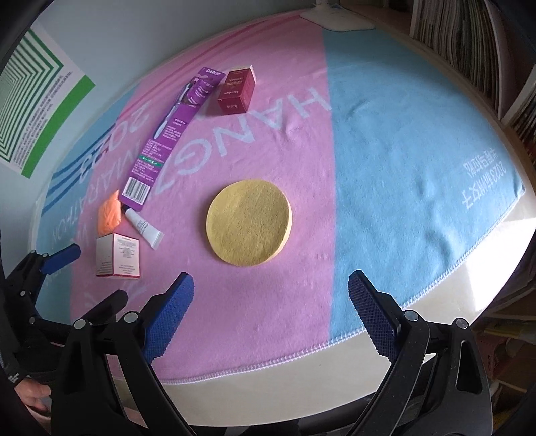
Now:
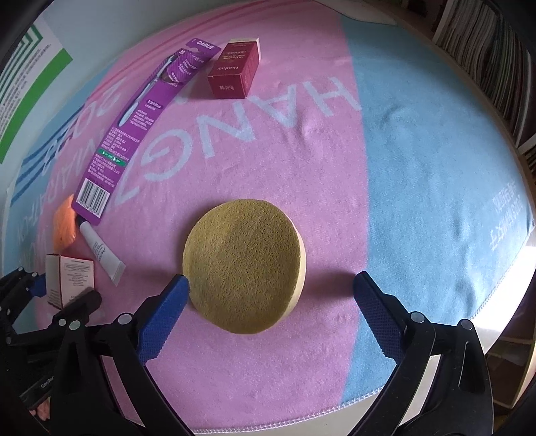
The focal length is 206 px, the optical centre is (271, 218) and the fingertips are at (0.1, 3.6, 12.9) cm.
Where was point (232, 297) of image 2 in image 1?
[246, 240]
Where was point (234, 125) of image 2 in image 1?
[240, 132]
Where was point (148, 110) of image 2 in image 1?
[175, 126]
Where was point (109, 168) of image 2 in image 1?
[149, 169]
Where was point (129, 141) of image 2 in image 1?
[163, 149]
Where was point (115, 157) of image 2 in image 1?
[153, 161]
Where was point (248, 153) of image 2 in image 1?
[250, 149]
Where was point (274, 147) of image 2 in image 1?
[267, 144]
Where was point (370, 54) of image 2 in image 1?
[344, 62]
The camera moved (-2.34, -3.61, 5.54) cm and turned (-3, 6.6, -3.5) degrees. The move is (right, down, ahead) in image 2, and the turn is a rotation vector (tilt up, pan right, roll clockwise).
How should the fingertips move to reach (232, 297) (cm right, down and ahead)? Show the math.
Same point in image 1: (246, 240)
Lens distortion: small
Corrected for the turn = (246, 240) rotated by (3, -6.6, 3.5) degrees = (221, 227)
Disparity in y = 227 - 297 = -70 px
Pixels from centre = 227 - 218 = 9 px
Depth = (focal length · move down - pixels from centre · move ahead) / disparity = (206 · (-3.61) - 9 · 5.54) / (-70) = (-743.66 - 49.86) / (-70) = -793.52 / (-70) = 11.3 cm
Right of the camera ≈ -2.3 cm
Down from the camera ≈ 4.6 cm
From the fingertips = (right, down, depth) - fingertips = (-2.3, 4.6, 11.3) - (0.1, 3.6, 12.9) = (-2.4, 1.0, -1.6) cm
Between the fingers? maybe
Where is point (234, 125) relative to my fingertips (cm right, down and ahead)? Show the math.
Same point in image 1: (240, 132)
Lens distortion: small
Corrected for the turn = (240, 132) rotated by (3, -6.6, 3.5) degrees = (220, 114)
Disparity in x = 220 - 234 = -14 px
Pixels from centre = 220 - 271 = -51 px
Depth = (focal length · move right - pixels from centre · move ahead) / disparity = (206 · (-2.34) - (-51) · 5.54) / (-14) = (-482.04 - (-282.54)) / (-14) = -199.5 / (-14) = 14.2 cm
Right of the camera ≈ -2.7 cm
Down from the camera ≈ -7.0 cm
From the fingertips = (right, down, depth) - fingertips = (-2.7, -7.0, 14.2) - (0.1, 3.6, 12.9) = (-2.8, -10.6, 1.3) cm
Between the fingers? no
